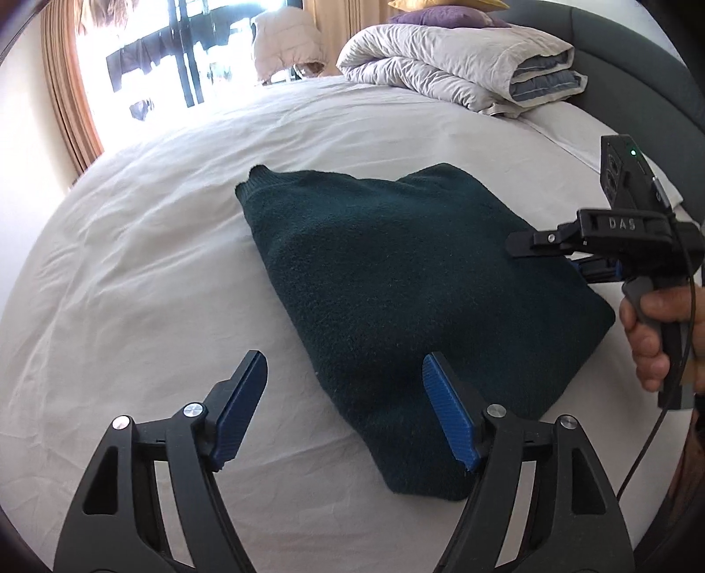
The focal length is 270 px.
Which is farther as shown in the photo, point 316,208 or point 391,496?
point 316,208

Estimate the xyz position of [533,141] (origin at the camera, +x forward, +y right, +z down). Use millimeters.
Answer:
(509, 494, -377)

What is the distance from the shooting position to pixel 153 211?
1.055ft

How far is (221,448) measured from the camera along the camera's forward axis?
0.062 meters

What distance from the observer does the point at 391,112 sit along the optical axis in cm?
57.0

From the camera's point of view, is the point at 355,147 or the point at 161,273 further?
the point at 355,147

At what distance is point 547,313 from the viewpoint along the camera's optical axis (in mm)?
168

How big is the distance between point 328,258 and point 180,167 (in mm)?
435

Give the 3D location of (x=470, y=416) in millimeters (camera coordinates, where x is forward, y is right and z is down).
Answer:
(70, 38, 40)

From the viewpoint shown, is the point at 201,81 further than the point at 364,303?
Yes

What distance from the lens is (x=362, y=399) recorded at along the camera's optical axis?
140 millimetres

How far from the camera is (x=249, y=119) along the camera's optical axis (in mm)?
603

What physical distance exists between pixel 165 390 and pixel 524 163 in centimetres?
59.6

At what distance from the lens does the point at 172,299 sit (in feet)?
0.698

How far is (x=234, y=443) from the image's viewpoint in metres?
0.070

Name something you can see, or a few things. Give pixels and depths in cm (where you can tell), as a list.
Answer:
- dark green folded sweater [397, 273]: 18.7 cm
- white bed sheet [154, 265]: 24.4 cm
- folded pale duvet [450, 57]
- grey headboard [626, 53]

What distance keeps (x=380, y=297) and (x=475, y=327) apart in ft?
0.217

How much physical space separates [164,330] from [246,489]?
14.3 centimetres
